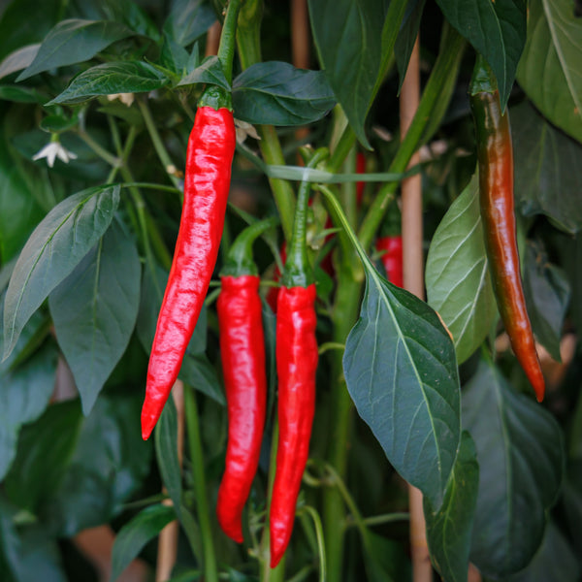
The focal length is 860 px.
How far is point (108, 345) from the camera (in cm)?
33.9
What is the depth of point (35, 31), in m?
0.426
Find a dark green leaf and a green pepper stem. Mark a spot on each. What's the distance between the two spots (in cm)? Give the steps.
Dark green leaf: pixel (405, 384), depth: about 30.1 cm
Green pepper stem: pixel (298, 238), depth: about 32.9 cm
Offset across the image: about 6.5 cm
Depth offset = 32.9 - 30.1 = 2.8 cm
Straight-line distance = sqrt(offset across the image^2 + depth offset^2) = sqrt(6.5^2 + 2.8^2) = 7.1 cm
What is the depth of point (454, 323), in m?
0.341
